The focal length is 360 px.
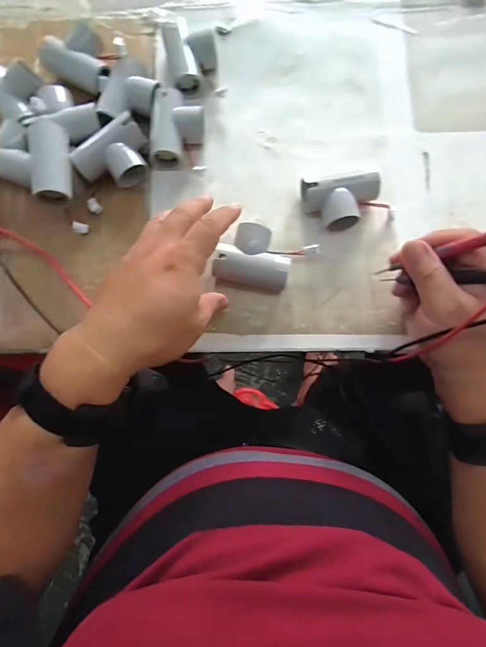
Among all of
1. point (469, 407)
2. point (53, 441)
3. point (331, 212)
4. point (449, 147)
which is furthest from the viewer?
point (449, 147)

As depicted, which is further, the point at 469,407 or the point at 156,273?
the point at 469,407

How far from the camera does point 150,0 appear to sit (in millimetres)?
432

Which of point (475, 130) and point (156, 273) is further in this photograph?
point (475, 130)

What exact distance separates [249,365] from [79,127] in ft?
2.732

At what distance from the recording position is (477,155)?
39.6cm

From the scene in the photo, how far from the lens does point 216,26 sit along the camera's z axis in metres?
0.413

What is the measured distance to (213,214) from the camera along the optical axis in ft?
0.951

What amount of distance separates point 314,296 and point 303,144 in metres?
0.173

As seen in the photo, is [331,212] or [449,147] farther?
[449,147]

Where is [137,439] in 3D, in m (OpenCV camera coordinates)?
(-0.141, 0.155, 0.476)

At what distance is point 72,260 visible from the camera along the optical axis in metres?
0.369

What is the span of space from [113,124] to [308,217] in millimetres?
215

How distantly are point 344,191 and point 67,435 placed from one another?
0.322 meters

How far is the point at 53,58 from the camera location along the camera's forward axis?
0.382 m

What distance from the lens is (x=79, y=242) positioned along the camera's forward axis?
14.74 inches

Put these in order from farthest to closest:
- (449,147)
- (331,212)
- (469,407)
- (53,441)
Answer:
(449,147) > (331,212) > (469,407) > (53,441)

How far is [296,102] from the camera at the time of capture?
1.318 ft

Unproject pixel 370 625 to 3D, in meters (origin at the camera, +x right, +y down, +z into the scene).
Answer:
(0.074, 0.175, 0.205)

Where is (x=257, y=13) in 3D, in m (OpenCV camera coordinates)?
(0.018, -0.366, 0.420)

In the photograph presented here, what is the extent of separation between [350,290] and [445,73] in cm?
28.8

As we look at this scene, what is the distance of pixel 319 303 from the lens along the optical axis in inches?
14.20

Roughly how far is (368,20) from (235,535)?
556 mm
